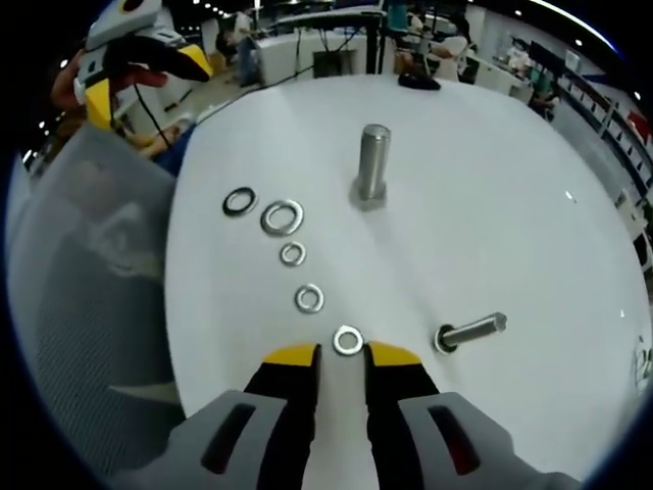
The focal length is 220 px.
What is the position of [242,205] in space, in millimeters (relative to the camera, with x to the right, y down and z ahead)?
(-83, -39, 181)

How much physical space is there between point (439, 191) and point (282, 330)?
180 mm

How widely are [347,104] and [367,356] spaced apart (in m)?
0.34

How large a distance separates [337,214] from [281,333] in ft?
0.33

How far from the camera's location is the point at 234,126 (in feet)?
0.88

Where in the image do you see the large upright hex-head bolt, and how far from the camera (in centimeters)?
[371,163], 14.0 centimeters

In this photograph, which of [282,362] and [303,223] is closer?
[282,362]

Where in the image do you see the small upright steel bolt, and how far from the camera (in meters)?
[470, 331], 0.087 meters

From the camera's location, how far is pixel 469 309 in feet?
0.42

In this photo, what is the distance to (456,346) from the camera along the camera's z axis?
0.11m

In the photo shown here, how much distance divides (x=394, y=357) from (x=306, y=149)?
21.5 centimetres

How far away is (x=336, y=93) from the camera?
0.31 metres

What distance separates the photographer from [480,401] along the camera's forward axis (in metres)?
0.09

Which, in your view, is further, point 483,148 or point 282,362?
point 483,148

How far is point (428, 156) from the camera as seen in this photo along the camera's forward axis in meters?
0.21

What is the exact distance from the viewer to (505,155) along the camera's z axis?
23.0 cm

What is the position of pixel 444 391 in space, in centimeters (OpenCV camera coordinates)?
(7.0, 9.1, 10.2)

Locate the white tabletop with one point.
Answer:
(531, 183)

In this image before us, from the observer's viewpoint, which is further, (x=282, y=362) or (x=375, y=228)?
(x=375, y=228)

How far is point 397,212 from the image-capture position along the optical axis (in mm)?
171
